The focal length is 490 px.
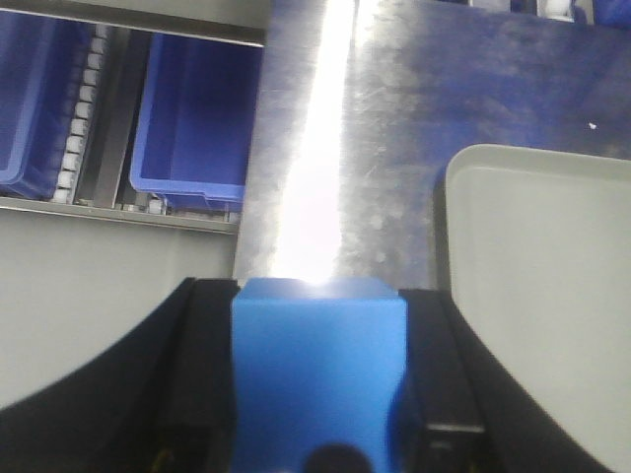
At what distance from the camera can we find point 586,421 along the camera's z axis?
0.280m

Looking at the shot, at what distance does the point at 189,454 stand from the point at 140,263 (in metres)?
1.029

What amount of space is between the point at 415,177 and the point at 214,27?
26.7 centimetres

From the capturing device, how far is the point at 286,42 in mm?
369

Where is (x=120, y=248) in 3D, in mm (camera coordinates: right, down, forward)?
(-400, 76, 1051)

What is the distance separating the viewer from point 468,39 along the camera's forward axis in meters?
0.388

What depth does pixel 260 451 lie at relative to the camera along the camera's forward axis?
88 mm

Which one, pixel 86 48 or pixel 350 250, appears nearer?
pixel 350 250

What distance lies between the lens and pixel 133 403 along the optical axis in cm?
6.9

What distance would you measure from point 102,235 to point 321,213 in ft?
2.846

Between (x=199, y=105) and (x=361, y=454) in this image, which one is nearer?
(x=361, y=454)

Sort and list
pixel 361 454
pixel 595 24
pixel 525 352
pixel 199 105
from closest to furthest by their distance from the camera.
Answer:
1. pixel 361 454
2. pixel 525 352
3. pixel 595 24
4. pixel 199 105

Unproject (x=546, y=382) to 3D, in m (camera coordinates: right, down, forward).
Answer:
(0.139, 0.099, 0.287)

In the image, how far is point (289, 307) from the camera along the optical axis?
88 mm

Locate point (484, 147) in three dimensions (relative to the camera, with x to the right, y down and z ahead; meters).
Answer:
(0.117, -0.044, 0.326)

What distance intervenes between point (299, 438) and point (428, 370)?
26 millimetres

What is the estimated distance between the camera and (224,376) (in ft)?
0.277

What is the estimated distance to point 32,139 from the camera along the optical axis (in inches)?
29.30

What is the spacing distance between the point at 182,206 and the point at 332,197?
22.96 inches

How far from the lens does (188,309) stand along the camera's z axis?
104mm

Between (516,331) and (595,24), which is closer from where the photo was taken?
(516,331)

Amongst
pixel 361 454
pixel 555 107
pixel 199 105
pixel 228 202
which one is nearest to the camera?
pixel 361 454

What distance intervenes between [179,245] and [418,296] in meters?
1.004
